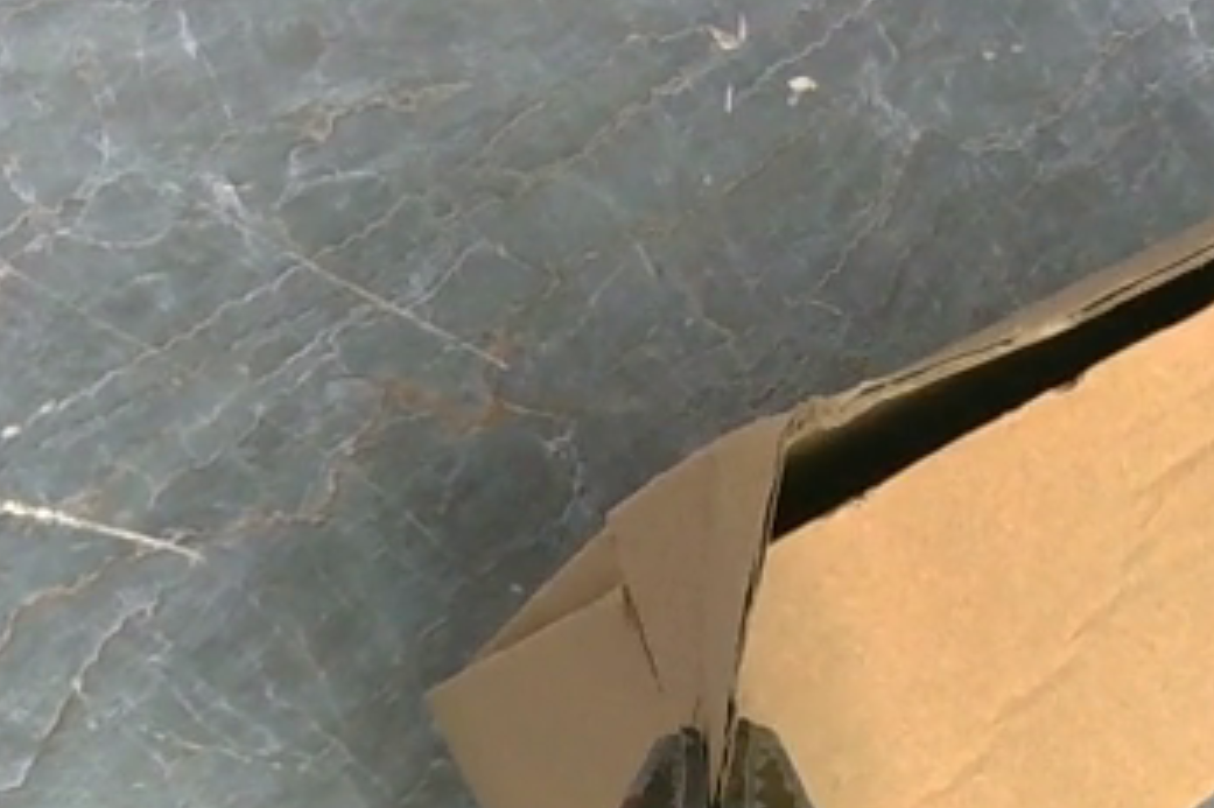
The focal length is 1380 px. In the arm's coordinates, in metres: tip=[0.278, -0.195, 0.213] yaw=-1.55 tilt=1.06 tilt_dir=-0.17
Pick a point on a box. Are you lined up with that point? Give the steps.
Box: pixel (1030, 585)
Where the gripper would land if it went straight down: (477, 764)
Offset right in the image ≈ 0.050 m
Offset up in the image ≈ 0.022 m
Image right, in the arm's axes = (cos(yaw), sin(yaw)) = (cos(-1.55), sin(-1.55)) = (0.021, -1.000)
Image up, in the arm's axes = (-sin(yaw), cos(yaw)) = (1.000, 0.021)
Move = offset right × image right + offset up × image up = 0.050 × (0.021, -1.000) + 0.022 × (1.000, 0.021) = (0.023, -0.050) m
Goal = tip + move = (0.278, -0.195) + (0.023, -0.050) = (0.301, -0.245) m
Distance to move = √(0.023² + (-0.050)²) = 0.055 m
Lined up (within 0.02 m)? 0.055 ≥ 0.02, so no
